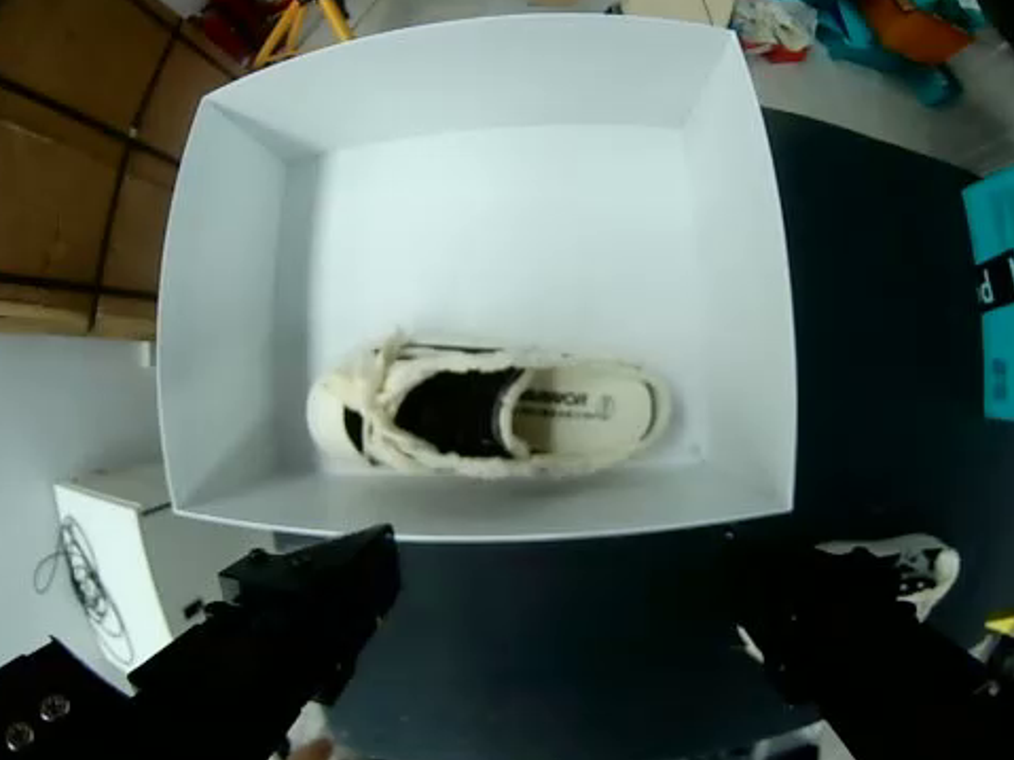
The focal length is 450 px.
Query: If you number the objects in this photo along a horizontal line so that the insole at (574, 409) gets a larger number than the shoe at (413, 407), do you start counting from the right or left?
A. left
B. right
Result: A. left
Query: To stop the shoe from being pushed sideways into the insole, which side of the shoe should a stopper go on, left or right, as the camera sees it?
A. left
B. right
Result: B. right
